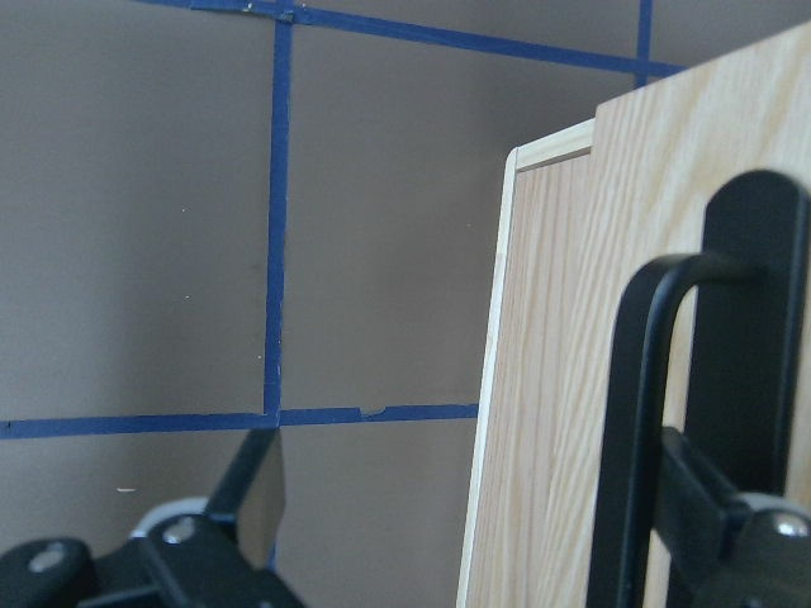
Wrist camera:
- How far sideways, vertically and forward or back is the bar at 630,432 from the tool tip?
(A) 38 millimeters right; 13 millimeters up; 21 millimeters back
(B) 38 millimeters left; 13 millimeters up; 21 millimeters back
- A
